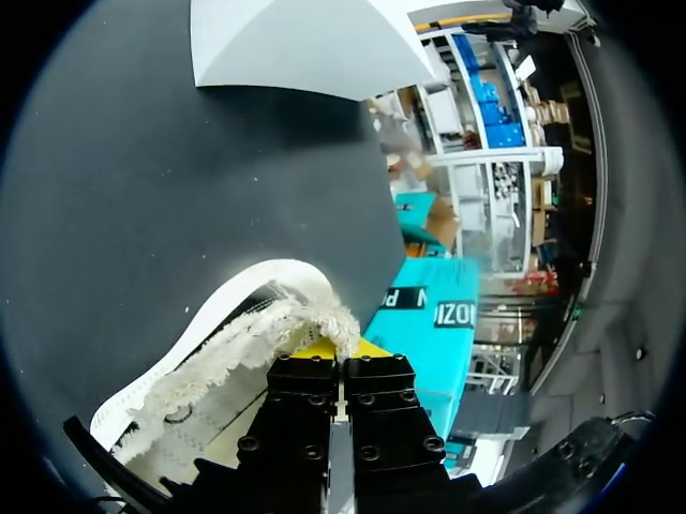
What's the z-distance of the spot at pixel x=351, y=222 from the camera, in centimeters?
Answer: 30.7 centimeters.
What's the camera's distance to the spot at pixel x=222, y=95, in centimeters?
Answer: 14.3 centimeters.
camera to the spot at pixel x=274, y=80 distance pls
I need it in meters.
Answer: 0.174 meters.
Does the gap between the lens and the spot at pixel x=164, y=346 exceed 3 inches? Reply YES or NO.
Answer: YES.
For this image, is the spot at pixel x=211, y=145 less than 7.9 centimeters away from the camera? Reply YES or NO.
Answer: NO.
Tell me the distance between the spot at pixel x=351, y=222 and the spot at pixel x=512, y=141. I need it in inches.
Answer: 74.9 inches.
